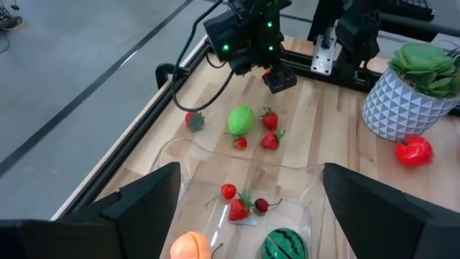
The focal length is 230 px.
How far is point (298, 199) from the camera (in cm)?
39.7
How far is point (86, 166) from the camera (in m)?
1.346
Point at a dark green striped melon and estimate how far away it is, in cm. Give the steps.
Location: (283, 244)
Edges: (262, 243), (305, 243)
Span in the image = 305 − 262 = 43 px
Physical span ≈ 5.5 cm
Depth = focal length × physical span / span in the image = 230 × 5.5 / 43 = 29.4 cm
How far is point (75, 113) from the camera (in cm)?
160.4
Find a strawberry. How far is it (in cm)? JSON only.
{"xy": [270, 140], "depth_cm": 44.3}
